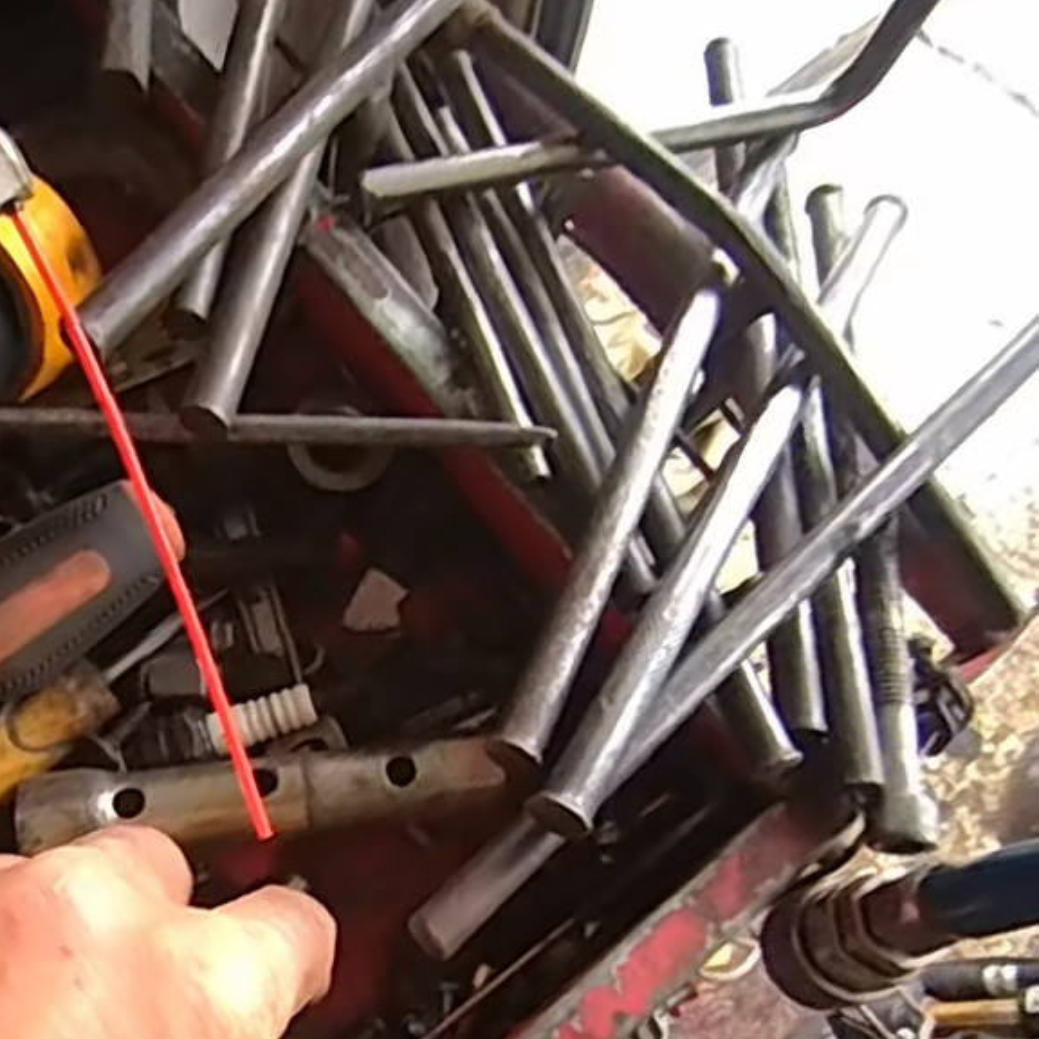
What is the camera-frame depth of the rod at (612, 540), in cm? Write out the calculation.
Edges: (720, 267), (516, 754)
Physical size across the view ~ 10.5 cm
Apparent size = sqrt((720 - 516)**2 + (754 - 267)**2) = 528 px
Focal length ~ 1070 px
Distance = focal length * physical size / apparent size = 1070 * 10.5 / 528 = 21.3 cm
